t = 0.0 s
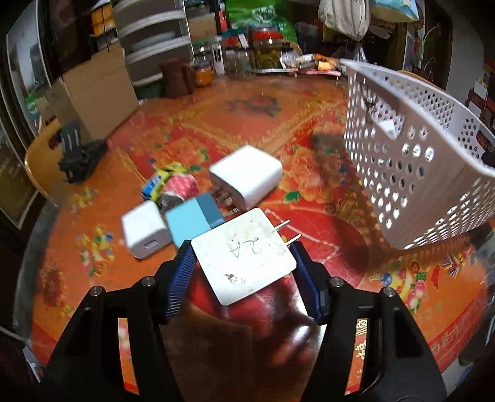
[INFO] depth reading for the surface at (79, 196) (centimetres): 26.4
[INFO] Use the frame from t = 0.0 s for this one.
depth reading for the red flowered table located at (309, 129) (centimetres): 30.8
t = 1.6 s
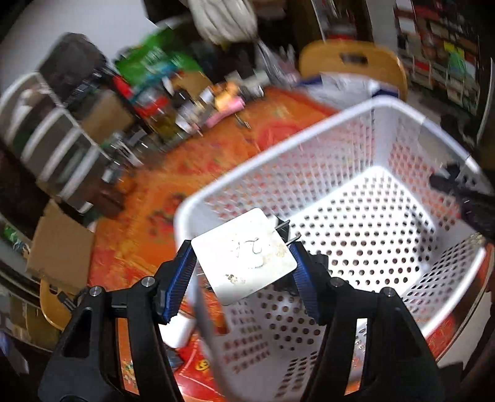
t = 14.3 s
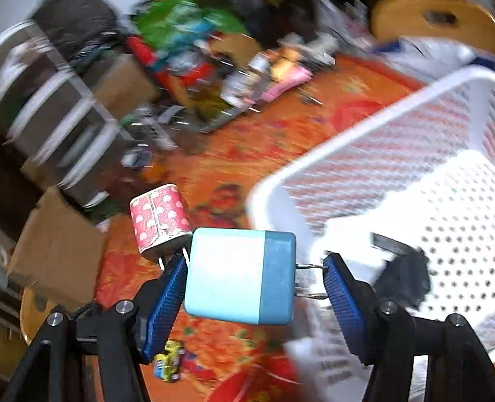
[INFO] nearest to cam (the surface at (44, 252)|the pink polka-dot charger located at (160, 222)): pink polka-dot charger located at (160, 222)
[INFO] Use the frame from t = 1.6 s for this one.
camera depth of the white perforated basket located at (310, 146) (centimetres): 22.5
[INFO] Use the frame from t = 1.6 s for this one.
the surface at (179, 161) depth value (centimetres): 56.5
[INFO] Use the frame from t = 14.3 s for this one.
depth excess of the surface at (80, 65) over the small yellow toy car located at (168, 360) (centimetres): 48.9
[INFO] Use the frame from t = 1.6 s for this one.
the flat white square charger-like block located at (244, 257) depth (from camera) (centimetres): 11.4
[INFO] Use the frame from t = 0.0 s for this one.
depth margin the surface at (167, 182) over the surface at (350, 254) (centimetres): 4.1
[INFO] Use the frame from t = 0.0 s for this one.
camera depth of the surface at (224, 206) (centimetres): 21.1
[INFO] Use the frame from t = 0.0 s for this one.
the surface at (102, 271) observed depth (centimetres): 17.0
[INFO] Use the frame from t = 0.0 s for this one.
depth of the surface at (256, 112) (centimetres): 37.0
